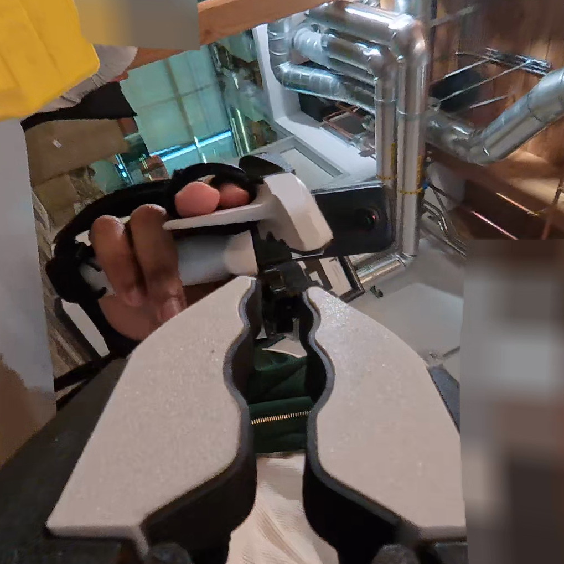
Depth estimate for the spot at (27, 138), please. Approx. 153.1 in
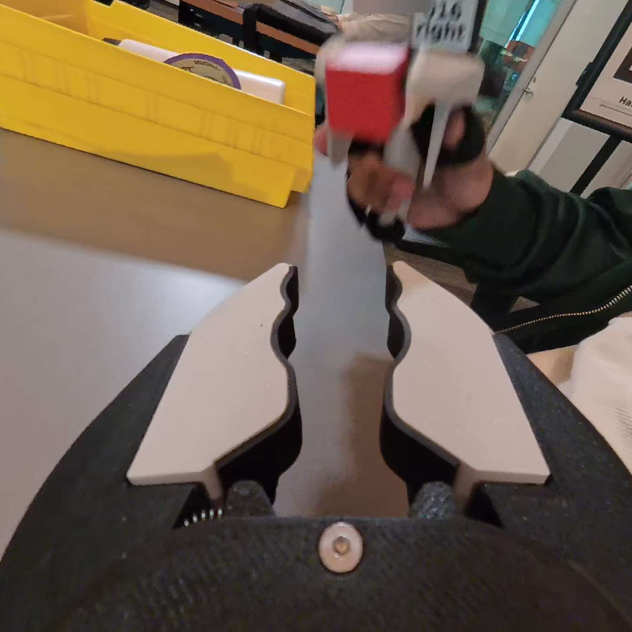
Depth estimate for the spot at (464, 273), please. Approx. 14.6 in
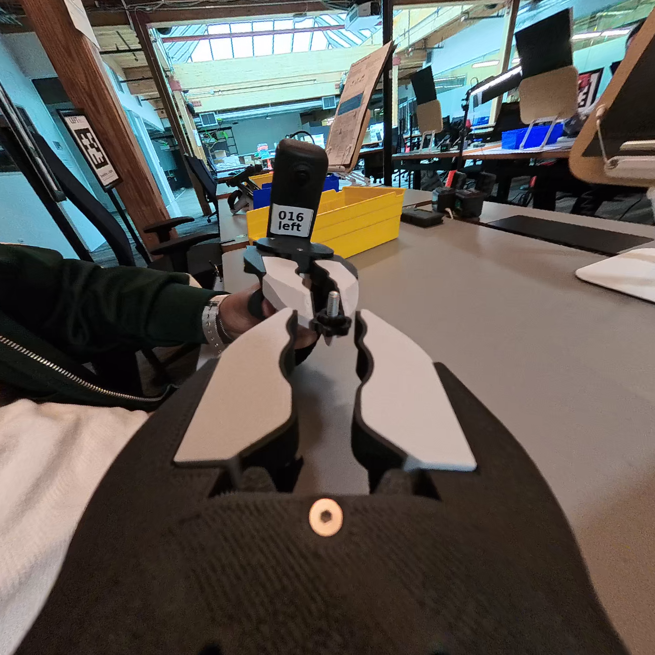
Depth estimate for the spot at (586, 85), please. Approx. 78.7 in
